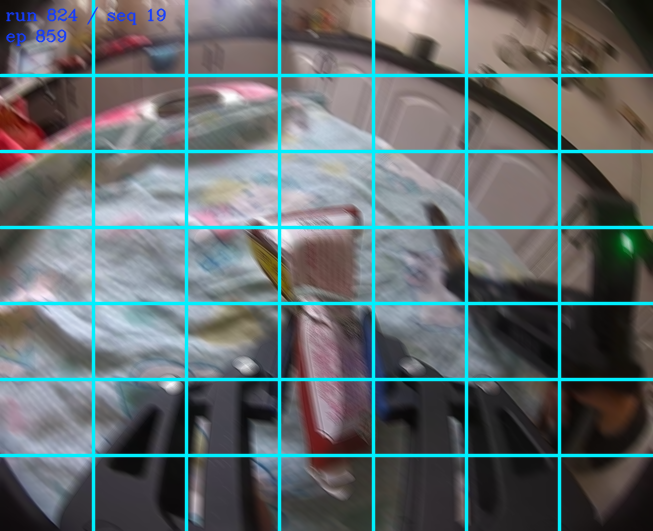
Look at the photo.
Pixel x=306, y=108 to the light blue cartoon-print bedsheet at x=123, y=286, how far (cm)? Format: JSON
{"value_cm": 39.1}

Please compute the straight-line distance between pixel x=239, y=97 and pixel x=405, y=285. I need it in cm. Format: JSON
{"value_cm": 43.4}

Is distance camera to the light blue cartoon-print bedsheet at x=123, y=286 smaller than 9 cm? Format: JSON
{"value": false}

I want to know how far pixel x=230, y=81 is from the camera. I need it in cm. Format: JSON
{"value_cm": 107.8}

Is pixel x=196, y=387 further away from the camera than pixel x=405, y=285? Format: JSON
{"value": false}

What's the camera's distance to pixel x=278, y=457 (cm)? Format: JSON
{"value_cm": 9.1}

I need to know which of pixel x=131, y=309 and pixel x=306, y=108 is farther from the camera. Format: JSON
{"value": "pixel x=306, y=108"}

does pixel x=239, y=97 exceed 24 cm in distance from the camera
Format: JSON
{"value": true}

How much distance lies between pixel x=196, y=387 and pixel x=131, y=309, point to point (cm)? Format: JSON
{"value_cm": 9.0}

